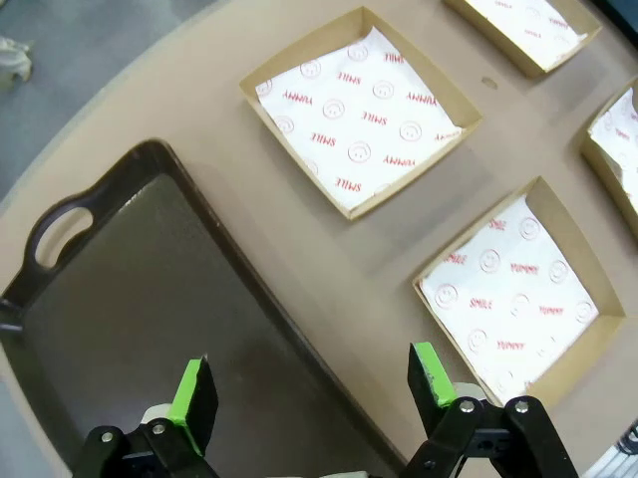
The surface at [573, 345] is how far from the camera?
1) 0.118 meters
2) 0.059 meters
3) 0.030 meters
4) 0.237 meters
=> 4
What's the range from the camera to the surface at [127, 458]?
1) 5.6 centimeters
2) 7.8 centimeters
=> 2
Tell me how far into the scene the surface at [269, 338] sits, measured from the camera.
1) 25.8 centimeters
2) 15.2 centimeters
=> 1
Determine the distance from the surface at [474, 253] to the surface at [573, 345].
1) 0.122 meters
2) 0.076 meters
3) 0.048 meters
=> 1
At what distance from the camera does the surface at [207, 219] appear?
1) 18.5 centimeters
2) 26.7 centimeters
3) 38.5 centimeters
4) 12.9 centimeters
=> 2
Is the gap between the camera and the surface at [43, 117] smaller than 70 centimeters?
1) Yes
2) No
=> 2
